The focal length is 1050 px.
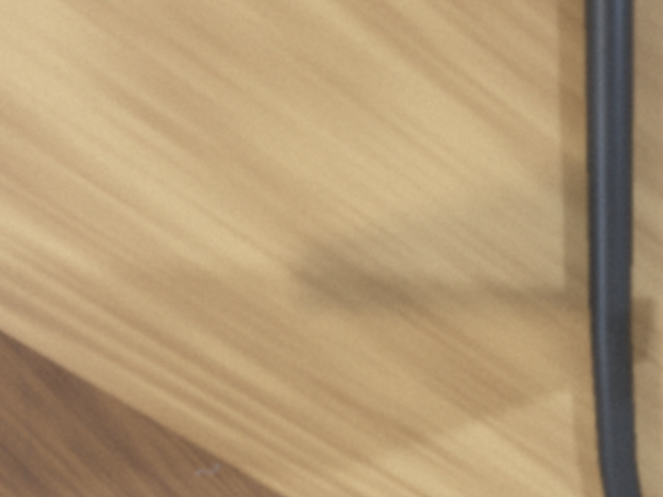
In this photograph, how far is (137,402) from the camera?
0.500 feet

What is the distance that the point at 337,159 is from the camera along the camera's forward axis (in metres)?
0.131

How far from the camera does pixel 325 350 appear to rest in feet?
0.476

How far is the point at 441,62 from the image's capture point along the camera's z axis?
12.4 cm

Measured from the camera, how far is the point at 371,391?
5.82 inches

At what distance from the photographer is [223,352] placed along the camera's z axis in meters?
0.147

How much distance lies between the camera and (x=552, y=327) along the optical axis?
14.0 centimetres

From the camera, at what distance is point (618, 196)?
0.124 meters
